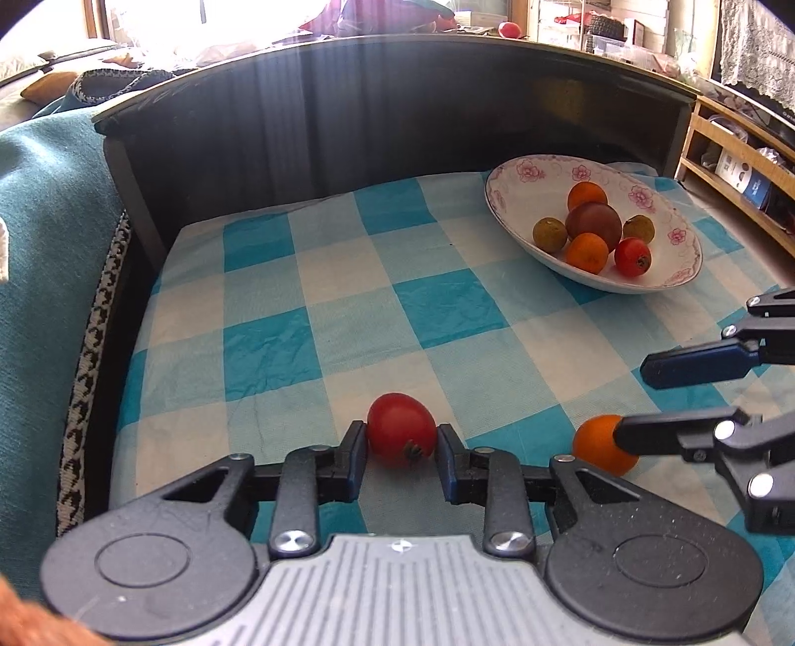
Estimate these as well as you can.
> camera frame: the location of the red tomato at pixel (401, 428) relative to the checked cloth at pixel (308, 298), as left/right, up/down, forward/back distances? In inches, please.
right 2.2 inches, down 2.3 inches, back 3.4 inches
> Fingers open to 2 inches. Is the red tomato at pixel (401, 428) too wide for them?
no
